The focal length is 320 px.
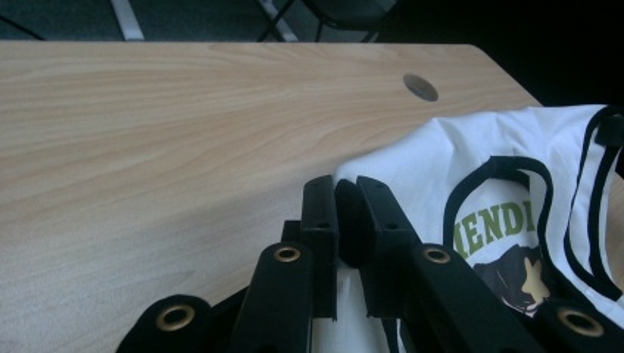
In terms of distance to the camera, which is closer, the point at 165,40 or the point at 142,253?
the point at 142,253

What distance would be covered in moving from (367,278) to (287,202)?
13.9 centimetres

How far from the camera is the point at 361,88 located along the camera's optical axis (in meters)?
0.336

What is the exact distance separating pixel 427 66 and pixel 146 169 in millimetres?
377

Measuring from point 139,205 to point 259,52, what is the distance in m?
0.195

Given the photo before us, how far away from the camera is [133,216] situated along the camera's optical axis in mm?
175

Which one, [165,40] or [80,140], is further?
[165,40]

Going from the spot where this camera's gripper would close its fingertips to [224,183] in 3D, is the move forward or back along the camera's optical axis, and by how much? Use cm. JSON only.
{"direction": "forward", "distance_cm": 9.5}

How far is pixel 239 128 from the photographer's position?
0.242 meters

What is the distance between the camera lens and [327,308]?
81 millimetres

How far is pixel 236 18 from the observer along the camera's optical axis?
163.4 centimetres

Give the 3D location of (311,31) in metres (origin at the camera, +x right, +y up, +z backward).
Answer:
(-0.006, 0.816, -1.787)

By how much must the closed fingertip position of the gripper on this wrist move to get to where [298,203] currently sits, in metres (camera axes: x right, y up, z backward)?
(-0.019, -0.011, -0.107)

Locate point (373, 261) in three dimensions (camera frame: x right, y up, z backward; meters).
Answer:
(0.015, -0.020, -0.077)

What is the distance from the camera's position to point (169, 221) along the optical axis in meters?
0.181

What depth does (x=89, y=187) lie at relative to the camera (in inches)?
6.93

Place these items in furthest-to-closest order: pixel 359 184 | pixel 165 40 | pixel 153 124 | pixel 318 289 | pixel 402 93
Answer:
pixel 165 40
pixel 402 93
pixel 153 124
pixel 359 184
pixel 318 289

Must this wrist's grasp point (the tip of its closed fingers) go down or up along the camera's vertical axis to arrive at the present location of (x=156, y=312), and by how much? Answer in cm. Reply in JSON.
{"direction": "down", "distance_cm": 1.7}

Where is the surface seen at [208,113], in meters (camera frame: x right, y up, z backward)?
(-0.078, 0.047, -0.239)

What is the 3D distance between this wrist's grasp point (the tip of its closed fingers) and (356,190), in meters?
0.013

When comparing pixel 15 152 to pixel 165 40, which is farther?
pixel 165 40

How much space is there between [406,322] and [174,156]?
18.0 centimetres

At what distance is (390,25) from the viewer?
1223 mm

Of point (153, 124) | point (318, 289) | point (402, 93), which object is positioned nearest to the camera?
point (318, 289)

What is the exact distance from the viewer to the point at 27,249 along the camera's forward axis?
149 millimetres

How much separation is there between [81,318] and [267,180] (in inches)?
4.89

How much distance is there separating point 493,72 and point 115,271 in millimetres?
563
